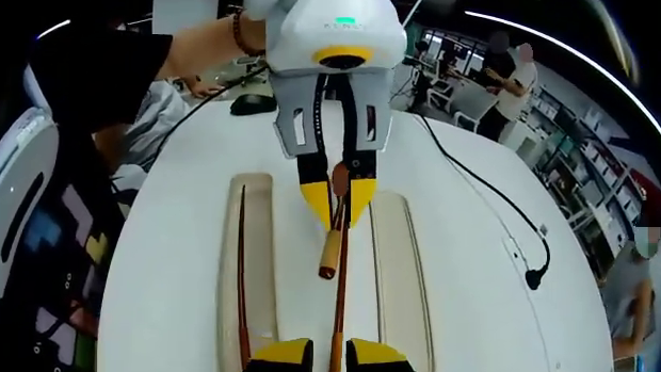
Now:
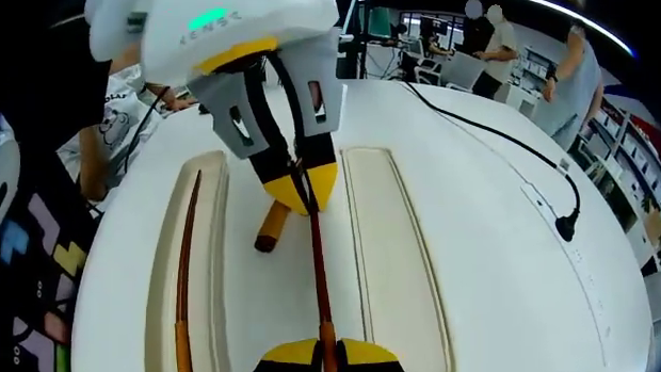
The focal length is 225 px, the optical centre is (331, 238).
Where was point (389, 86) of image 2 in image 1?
[408, 121]
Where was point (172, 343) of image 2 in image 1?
[232, 337]
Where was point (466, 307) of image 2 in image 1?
[445, 327]
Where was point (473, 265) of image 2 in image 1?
[454, 299]
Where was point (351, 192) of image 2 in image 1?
[375, 230]
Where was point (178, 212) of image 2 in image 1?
[228, 221]
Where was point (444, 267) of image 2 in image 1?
[434, 297]
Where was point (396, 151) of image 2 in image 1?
[410, 197]
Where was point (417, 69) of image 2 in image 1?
[430, 91]
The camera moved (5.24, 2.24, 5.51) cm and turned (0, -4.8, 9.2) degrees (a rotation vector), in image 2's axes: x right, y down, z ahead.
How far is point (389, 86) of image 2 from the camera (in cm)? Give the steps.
Match in image 1: (408, 121)
Lens distortion: too large to triangulate
Depth by eye ≈ 42.8 cm
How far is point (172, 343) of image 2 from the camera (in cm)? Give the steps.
Match in image 1: (232, 337)
Lens distortion: too large to triangulate
Depth by eye ≈ 11.0 cm
